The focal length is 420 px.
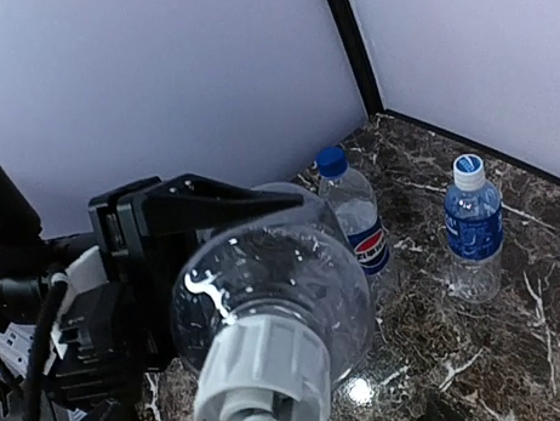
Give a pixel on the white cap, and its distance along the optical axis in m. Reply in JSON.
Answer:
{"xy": [263, 391], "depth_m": 0.085}

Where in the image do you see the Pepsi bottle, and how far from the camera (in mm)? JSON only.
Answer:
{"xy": [356, 221], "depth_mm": 451}

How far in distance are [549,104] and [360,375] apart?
0.46 meters

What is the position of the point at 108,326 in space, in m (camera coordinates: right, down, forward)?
(-0.056, 0.038, 0.125)

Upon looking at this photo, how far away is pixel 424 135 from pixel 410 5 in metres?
0.24

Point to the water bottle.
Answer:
[473,234]

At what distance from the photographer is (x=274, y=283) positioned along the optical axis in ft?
0.40

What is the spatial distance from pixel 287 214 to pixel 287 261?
0.228 ft

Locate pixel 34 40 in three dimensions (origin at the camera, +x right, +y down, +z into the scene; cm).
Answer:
(-35.9, -25.1, 50.3)

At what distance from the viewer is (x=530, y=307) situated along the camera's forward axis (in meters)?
0.44

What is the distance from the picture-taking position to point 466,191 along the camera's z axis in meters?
0.38

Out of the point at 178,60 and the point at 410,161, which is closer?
the point at 178,60

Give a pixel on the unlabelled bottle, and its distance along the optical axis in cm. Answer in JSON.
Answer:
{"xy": [284, 288], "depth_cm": 12.1}

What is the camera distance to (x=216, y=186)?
0.747 ft

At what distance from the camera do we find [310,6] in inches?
28.74

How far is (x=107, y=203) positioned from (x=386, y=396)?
0.40m

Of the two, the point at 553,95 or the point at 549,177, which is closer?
the point at 553,95

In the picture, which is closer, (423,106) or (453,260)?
(453,260)

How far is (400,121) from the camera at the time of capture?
79.8 cm

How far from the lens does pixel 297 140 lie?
2.748 feet

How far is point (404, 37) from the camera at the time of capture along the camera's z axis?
2.234ft
